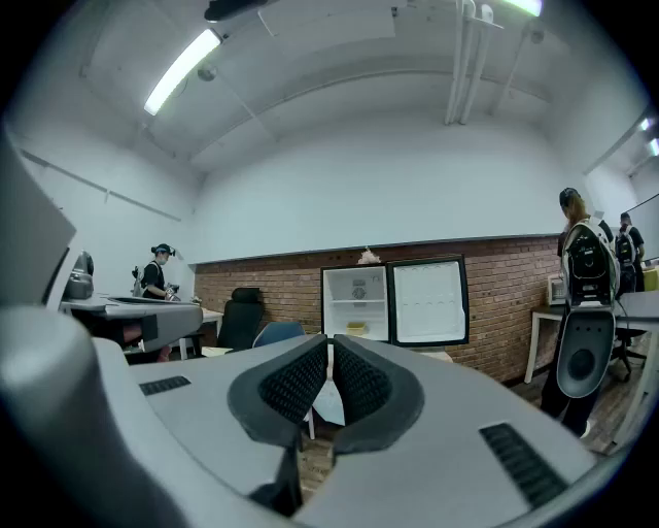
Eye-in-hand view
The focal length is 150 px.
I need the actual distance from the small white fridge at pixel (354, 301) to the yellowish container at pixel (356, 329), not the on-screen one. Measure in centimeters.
19.9 cm
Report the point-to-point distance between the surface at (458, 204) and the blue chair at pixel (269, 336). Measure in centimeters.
195.0 cm
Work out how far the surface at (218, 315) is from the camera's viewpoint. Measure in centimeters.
160.0 cm
